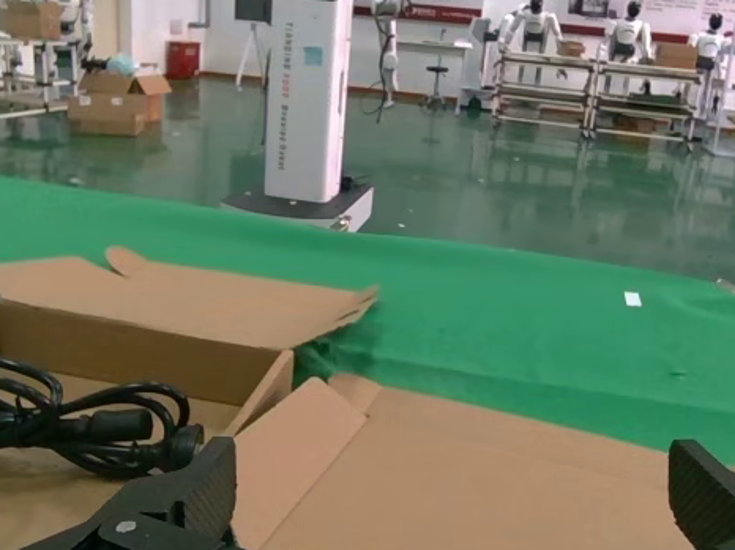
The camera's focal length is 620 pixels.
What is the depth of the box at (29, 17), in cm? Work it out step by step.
Actual size ~ 30.4 cm
Endpoints: (28, 40), (30, 0)
Size in pixels = sqrt((30 - 28)**2 + (40 - 0)**2) = 40 px
Depth = focal length * actual size / size in pixels = 620 * 30.4 / 40 = 471.2 cm
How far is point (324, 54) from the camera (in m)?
2.512
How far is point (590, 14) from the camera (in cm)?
638.0
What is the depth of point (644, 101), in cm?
586.1
